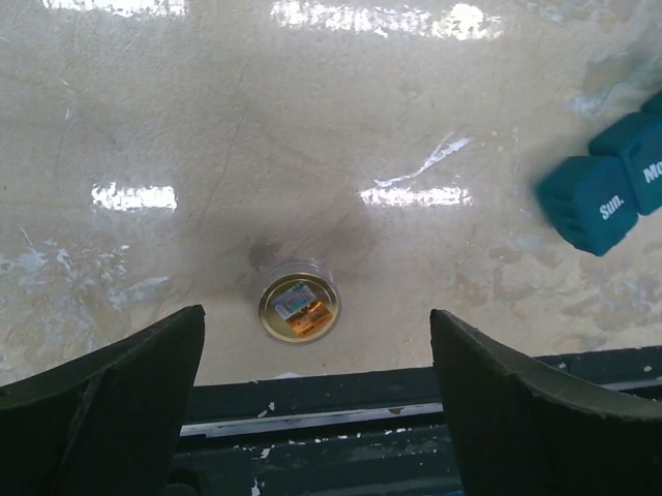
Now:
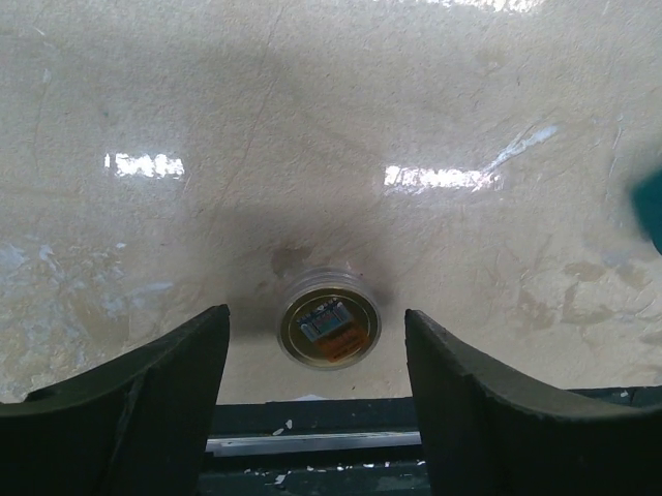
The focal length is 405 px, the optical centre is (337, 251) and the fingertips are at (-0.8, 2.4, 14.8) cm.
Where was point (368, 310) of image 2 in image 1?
[329, 291]
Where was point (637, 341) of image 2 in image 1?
[559, 313]
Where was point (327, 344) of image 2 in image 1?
[297, 321]
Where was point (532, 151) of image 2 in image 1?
[450, 158]
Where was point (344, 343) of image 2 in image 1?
[311, 320]
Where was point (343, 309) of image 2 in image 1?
[309, 291]
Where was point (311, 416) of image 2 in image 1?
[291, 397]
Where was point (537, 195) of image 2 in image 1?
[459, 194]
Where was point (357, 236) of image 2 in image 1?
[317, 231]
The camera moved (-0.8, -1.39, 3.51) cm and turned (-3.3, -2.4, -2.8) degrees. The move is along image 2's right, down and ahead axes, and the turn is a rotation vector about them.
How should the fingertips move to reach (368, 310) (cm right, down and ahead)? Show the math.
In image 1: (329, 291)
Lens distortion: small
Without the rotation = (329, 291) rotated by (3.3, 2.4, 2.8) degrees = (345, 268)
Disparity in y = 268 - 310 = -42 px
Pixels from centre = 268 - 251 = 17 px
Depth = (focal length · move down - pixels from centre · move ahead) / disparity = (405 · (-1.39) - 17 · 3.51) / (-42) = (-562.95 - 59.67) / (-42) = -622.62 / (-42) = 14.8 cm
Right of the camera = (x - centre x) · depth / focal length = (368 - 337) · 14.8 / 405 = 1.1 cm
Down from the camera = (y - centre y) · depth / focal length = (310 - 251) · 14.8 / 405 = 2.2 cm
From the fingertips = (right, down, depth) - fingertips = (1.1, 2.2, 14.8) - (-0.8, 2.4, 14.8) = (1.9, -0.2, 0.0) cm
Would the fingertips close on that exact spot? yes
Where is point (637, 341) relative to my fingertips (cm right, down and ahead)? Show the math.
In image 1: (559, 313)
Lens distortion: small
Without the rotation = (559, 313) rotated by (3.3, 2.4, 2.8) degrees = (577, 302)
Disparity in x = 577 - 637 = -60 px
Pixels from centre = 577 - 337 = 240 px
Depth = (focal length · move right - pixels from centre · move ahead) / disparity = (405 · (-0.8) - 240 · 3.51) / (-60) = (-324 - 842.4) / (-60) = -1166.4 / (-60) = 19.4 cm
Right of the camera ≈ 14.6 cm
Down from the camera ≈ 4.4 cm
From the fingertips = (right, down, depth) - fingertips = (14.6, 4.4, 19.4) - (-0.8, 2.4, 14.8) = (15.4, 2.0, 4.6) cm
Would the fingertips close on that exact spot? no
